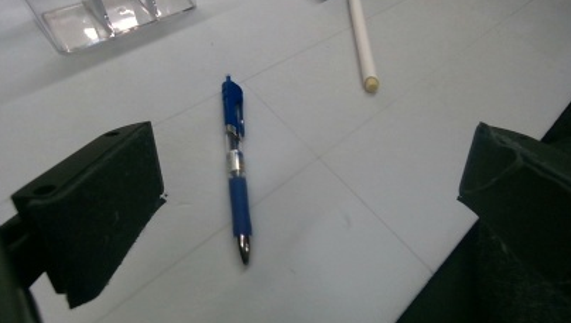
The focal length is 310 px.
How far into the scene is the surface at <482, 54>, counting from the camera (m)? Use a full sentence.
From where the picture was taken, the surface at <482, 54> is about 0.318 metres away.
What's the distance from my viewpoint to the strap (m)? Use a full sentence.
I'd need a view that shows the strap, and this one doesn't.
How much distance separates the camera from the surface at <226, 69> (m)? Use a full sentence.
From the look of it, the surface at <226, 69> is 0.258 metres from the camera.
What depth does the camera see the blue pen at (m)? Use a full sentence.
The camera is separated from the blue pen by 0.196 metres.
